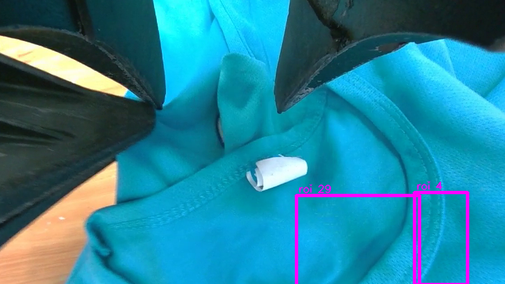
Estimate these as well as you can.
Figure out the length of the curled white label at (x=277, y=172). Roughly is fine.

I'd guess 0.03m.

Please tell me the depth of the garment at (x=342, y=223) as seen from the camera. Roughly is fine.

Maybe 0.15m.

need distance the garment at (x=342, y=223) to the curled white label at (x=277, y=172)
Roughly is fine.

Around 0.05m.

